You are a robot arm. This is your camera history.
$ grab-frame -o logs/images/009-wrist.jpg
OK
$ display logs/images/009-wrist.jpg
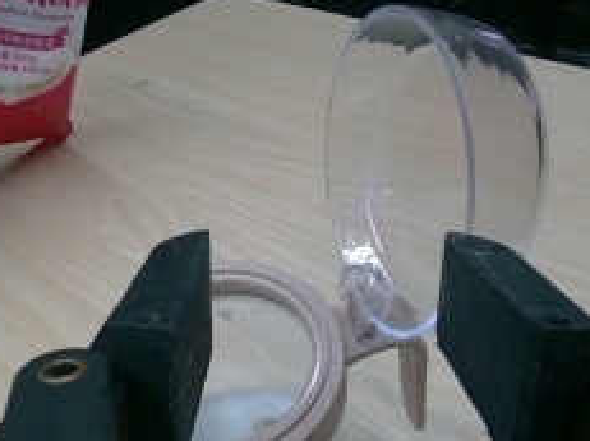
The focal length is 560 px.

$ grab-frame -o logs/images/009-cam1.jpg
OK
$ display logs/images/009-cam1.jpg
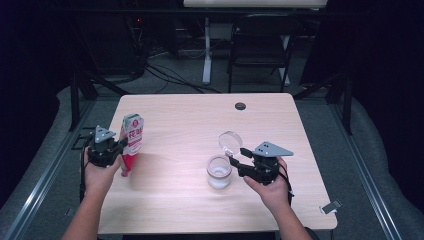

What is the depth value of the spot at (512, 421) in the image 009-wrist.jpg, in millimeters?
74 millimetres
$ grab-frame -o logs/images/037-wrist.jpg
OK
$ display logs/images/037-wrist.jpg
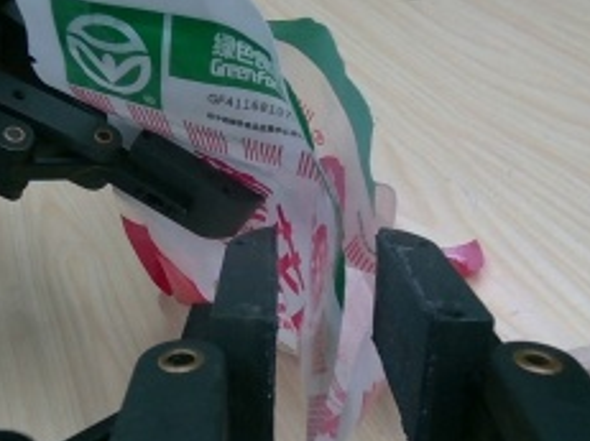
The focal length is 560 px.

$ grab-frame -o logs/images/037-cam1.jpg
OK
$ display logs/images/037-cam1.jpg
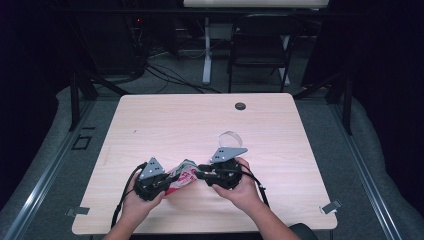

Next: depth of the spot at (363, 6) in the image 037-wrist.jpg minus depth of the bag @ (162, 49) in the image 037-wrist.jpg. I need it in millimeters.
305 millimetres
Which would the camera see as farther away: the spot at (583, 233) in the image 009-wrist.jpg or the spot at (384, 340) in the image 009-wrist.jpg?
the spot at (583, 233) in the image 009-wrist.jpg
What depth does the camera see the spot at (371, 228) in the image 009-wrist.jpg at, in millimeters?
172 millimetres
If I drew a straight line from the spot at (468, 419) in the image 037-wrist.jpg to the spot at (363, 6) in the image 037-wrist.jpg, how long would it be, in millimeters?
408 millimetres
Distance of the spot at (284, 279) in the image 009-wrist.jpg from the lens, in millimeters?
188 millimetres
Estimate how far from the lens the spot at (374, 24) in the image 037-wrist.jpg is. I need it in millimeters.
417 millimetres
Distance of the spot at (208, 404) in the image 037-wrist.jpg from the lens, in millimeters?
60 millimetres
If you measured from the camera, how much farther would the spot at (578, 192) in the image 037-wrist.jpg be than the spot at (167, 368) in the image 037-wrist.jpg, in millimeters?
221 millimetres
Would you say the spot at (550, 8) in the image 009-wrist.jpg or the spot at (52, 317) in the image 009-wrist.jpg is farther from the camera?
the spot at (550, 8) in the image 009-wrist.jpg
